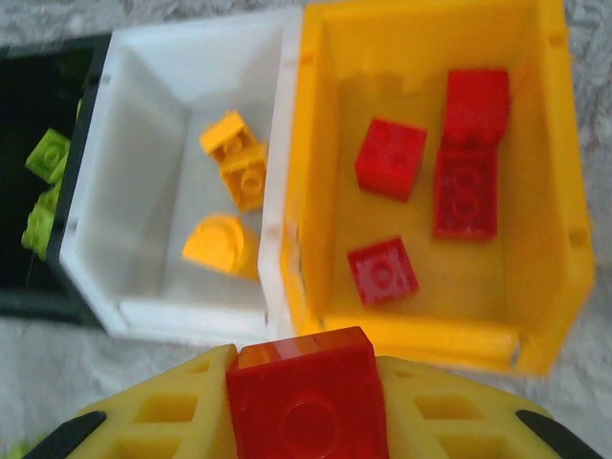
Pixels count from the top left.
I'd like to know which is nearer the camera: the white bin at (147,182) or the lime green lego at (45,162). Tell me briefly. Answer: The white bin, by the look of it.
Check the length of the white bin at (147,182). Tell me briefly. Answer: I'd put the white bin at (147,182) at 18.3 centimeters.
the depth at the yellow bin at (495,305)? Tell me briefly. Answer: About 20.8 centimeters from the camera.
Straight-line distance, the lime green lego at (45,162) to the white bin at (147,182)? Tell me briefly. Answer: About 10.4 centimeters, straight-line.
